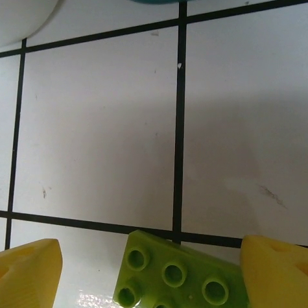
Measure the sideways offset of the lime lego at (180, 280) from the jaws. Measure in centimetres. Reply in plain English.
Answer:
Centering the tool tip on the lime lego at (180, 280) calls for a sideways translation of 1.2 cm to the right.
